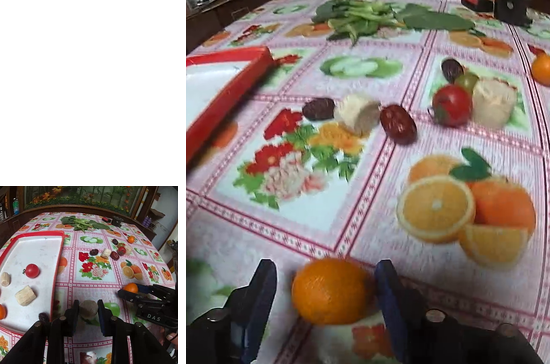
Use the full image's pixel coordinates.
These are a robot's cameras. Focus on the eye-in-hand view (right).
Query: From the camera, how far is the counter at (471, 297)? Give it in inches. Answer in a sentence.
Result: It's roughly 4.6 inches from the lens.
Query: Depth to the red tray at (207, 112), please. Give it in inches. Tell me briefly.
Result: About 7.4 inches from the camera.
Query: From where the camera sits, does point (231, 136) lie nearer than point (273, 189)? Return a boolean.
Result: False
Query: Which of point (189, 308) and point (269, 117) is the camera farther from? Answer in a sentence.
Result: Point (269, 117) is further away.
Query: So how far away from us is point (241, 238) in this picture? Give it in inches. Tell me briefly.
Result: Approximately 5.7 inches.
